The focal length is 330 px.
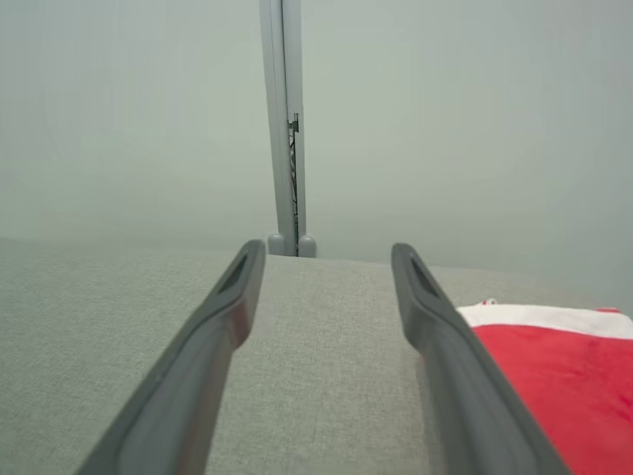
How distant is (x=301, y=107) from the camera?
0.59 meters

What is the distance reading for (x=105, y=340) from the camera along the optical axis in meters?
0.29

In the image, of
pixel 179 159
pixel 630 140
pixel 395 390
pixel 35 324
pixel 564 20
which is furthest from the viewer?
pixel 179 159

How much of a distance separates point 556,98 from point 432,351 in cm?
61.8

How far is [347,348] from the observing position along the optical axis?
0.922 feet

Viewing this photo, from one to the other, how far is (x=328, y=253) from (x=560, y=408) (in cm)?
57.7

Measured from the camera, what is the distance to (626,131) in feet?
1.63

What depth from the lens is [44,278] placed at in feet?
1.26

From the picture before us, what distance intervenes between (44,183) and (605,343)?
1.05 m

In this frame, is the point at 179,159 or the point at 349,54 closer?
the point at 349,54

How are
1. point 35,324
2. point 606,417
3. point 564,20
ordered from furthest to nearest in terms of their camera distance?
point 564,20
point 35,324
point 606,417

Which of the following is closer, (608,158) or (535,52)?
(535,52)

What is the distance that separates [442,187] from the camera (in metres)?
0.60

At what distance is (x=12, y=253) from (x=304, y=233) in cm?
47.6

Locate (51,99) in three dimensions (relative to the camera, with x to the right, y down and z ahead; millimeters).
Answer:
(-553, -289, 674)

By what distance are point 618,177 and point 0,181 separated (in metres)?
1.35

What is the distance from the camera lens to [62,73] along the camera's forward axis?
64.3 centimetres

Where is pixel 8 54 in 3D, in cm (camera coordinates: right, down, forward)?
(-62.6, -37.2, 64.3)

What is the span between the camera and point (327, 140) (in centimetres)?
60.8

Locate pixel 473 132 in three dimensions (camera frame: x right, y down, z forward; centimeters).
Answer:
(27.6, -18.5, 54.9)

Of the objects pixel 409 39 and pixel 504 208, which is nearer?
pixel 409 39

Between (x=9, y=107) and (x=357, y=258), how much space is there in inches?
32.77

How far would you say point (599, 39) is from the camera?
0.45m
